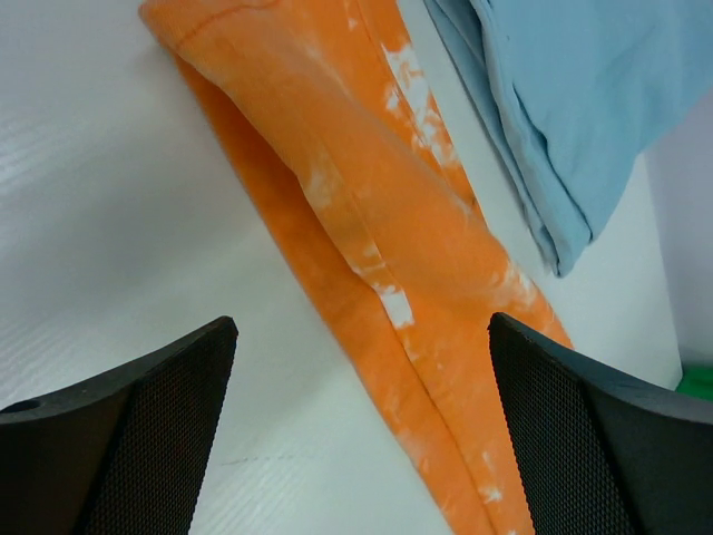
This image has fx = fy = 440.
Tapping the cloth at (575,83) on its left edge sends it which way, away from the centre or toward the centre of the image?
away from the centre
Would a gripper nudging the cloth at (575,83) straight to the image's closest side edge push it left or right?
right
